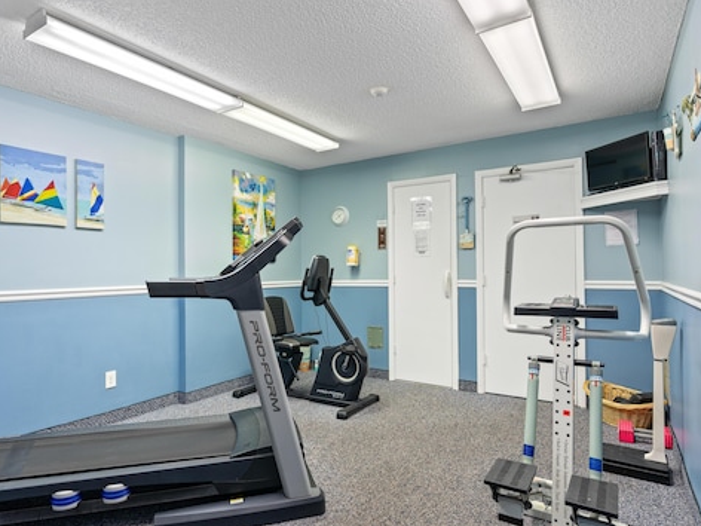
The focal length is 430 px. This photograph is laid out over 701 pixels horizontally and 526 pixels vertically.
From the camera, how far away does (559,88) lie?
3103 millimetres

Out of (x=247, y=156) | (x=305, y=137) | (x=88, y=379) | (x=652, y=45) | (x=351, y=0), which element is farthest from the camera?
(x=247, y=156)

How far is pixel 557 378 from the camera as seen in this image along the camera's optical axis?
1.62 m

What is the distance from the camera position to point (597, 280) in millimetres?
3766

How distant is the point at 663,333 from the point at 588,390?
1209 millimetres

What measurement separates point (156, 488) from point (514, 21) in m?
2.82

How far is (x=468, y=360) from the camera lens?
14.1 ft

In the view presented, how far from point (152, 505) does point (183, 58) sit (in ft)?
8.09

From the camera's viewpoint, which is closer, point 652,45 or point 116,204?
point 652,45

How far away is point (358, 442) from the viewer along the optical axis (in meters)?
2.95

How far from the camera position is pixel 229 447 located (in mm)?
2210

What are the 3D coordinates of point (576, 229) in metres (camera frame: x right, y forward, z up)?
(1.95, 3.81, 0.29)

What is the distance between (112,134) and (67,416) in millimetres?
2197

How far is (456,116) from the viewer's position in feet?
11.8

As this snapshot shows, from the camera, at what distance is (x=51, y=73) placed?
2.61 meters

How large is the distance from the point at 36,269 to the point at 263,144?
2.27 m

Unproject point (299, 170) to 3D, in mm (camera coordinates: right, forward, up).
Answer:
(-656, 5380, 1166)

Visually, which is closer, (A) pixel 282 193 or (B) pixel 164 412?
(B) pixel 164 412

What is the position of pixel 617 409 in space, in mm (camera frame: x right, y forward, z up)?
(1884, 3132, -1039)

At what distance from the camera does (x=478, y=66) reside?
8.89 feet

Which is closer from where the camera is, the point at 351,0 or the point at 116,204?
the point at 351,0

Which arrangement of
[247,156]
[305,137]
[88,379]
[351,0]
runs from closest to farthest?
[351,0]
[88,379]
[305,137]
[247,156]

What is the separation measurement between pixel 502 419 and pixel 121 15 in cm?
361
